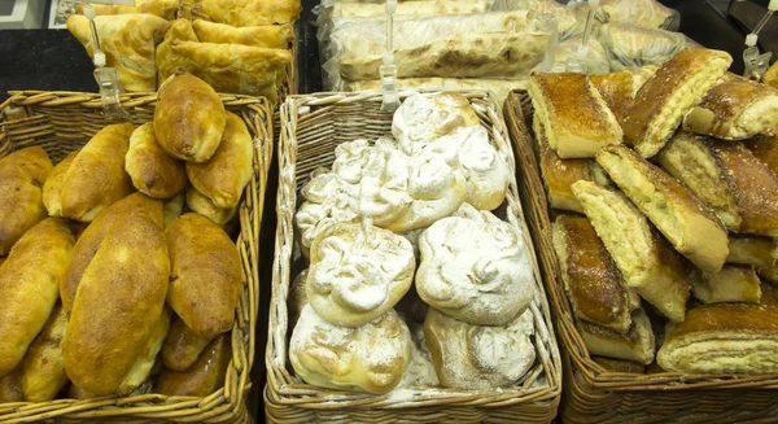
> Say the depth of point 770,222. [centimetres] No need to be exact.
55 centimetres
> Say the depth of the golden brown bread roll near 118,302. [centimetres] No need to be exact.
50 centimetres
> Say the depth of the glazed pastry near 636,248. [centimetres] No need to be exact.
56 centimetres
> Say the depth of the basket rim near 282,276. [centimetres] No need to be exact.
57 centimetres
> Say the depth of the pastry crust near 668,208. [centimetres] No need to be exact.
55 centimetres
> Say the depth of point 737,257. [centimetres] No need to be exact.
57 centimetres
